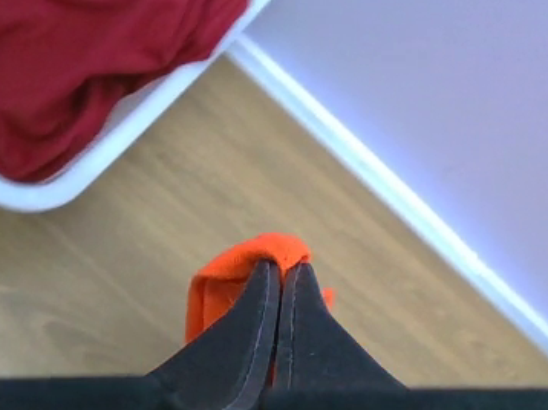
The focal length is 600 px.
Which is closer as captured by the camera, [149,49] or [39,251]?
[149,49]

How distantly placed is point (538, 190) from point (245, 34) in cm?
33.7

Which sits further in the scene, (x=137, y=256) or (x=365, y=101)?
(x=365, y=101)

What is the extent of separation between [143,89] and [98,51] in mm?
46

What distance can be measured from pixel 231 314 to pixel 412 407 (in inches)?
3.05

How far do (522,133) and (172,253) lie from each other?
341 millimetres

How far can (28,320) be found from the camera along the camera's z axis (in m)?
0.412

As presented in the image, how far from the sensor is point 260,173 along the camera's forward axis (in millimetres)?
563

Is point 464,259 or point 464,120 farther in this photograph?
point 464,259

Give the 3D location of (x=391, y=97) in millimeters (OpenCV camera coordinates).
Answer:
(117, -108, 593)

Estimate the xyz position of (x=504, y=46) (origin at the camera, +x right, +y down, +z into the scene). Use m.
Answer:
(0.198, -0.136, 0.502)

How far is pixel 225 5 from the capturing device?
1.466 ft

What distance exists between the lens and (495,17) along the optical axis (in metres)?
0.489

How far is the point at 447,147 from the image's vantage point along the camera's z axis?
1.977 feet

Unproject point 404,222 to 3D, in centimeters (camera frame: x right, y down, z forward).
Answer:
(14.2, 1.9, 64.2)

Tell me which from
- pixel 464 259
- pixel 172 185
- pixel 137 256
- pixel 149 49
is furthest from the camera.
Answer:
pixel 464 259

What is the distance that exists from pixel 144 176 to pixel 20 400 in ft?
1.558

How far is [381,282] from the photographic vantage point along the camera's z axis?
0.591 metres

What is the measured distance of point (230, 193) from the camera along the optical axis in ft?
1.762

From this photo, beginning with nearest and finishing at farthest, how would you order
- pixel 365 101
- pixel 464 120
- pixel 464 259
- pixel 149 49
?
1. pixel 149 49
2. pixel 464 120
3. pixel 365 101
4. pixel 464 259

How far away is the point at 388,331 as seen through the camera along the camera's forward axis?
0.571 m

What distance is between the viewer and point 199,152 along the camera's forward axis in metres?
0.537

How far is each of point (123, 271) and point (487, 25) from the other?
0.360 metres
